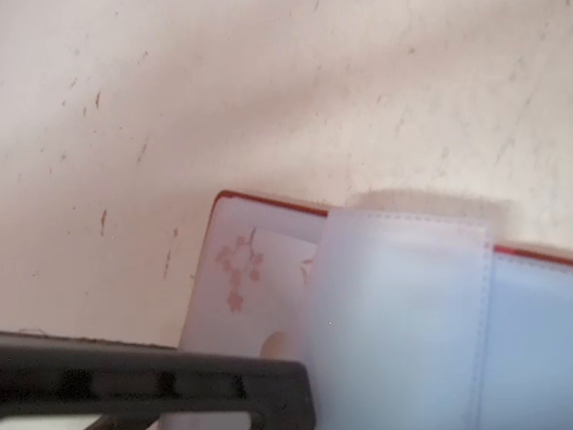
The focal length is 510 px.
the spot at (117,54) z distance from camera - 26 cm
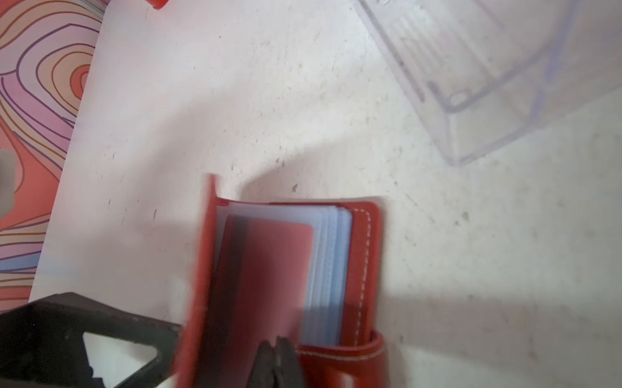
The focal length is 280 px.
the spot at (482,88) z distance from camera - 10 cm
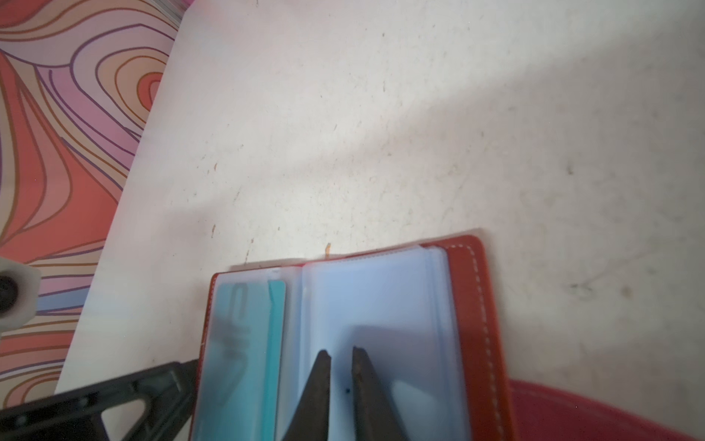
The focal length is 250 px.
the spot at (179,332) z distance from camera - 18 cm
